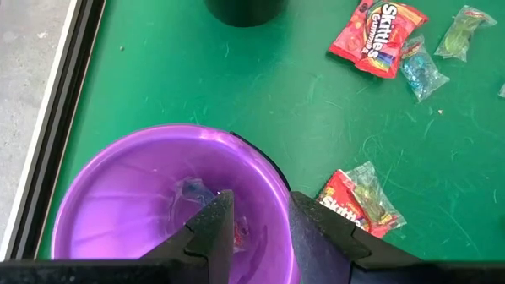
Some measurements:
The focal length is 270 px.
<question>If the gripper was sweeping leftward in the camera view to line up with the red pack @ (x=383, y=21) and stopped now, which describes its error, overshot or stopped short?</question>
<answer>Overshot.</answer>
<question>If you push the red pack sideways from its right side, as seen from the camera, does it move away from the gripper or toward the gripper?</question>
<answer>Toward the gripper.</answer>
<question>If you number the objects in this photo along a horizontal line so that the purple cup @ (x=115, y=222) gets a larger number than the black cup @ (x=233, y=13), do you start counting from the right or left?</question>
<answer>Right.</answer>
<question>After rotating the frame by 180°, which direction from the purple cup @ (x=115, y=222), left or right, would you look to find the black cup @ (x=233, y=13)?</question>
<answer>Left.</answer>
